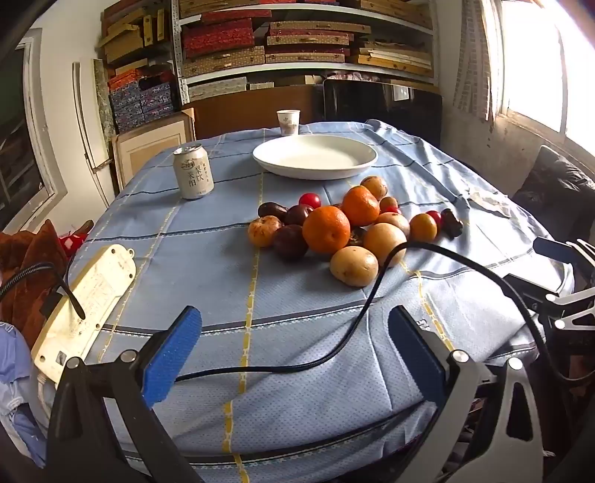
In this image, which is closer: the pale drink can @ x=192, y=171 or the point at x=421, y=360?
the point at x=421, y=360
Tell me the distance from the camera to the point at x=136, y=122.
1198 millimeters
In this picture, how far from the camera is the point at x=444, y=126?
1346 millimeters
